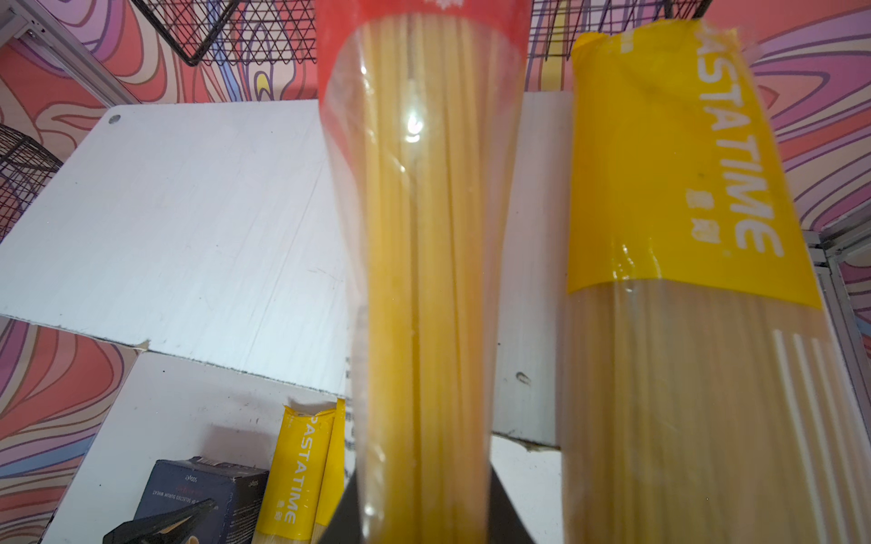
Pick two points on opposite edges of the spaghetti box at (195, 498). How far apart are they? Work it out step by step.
Physical span ≈ 15.8 cm
Opposite edges: (146, 487), (259, 512)
Span in pixels = √((259 - 146)² + (512 - 487)²) = 116 px
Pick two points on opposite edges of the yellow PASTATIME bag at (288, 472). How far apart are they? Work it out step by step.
Physical span ≈ 7.9 cm
Opposite edges: (270, 469), (322, 478)
Span in pixels = √((322 - 270)² + (478 - 469)²) = 53 px
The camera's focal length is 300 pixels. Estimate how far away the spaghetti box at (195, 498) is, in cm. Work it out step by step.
Depth = focal length × physical span / span in pixels = 300 × 15.8 / 116 = 40.9 cm
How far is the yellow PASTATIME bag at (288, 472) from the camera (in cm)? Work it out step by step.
Depth = focal length × physical span / span in pixels = 300 × 7.9 / 53 = 44.7 cm
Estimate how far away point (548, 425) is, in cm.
12.5
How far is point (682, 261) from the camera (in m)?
0.108
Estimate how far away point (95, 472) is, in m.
0.519
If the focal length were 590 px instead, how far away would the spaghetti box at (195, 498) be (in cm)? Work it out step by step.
Depth = focal length × physical span / span in pixels = 590 × 15.8 / 116 = 80.4 cm
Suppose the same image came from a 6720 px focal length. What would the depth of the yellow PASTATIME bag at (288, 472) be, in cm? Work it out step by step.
Depth = focal length × physical span / span in pixels = 6720 × 7.9 / 53 = 1001.7 cm
